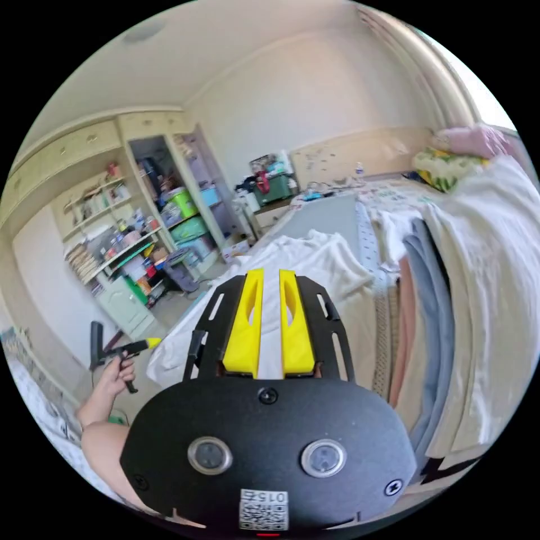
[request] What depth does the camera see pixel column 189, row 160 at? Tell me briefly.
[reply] Somewhere near 2.74 m.
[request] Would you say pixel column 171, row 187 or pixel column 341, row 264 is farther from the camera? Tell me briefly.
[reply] Pixel column 171, row 187 is deeper.
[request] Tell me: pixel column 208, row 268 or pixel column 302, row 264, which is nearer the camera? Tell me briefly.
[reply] Closer: pixel column 302, row 264
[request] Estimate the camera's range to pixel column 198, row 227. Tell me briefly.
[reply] Pixel column 198, row 227 sits about 2.76 m away.
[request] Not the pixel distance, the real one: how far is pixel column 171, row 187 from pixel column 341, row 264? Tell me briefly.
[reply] roughly 3.46 m
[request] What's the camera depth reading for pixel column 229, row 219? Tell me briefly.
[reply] Roughly 3.53 m.
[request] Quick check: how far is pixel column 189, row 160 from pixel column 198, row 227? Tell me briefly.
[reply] 1.73 m or so.
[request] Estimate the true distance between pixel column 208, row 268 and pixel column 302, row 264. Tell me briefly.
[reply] ~2.67 m
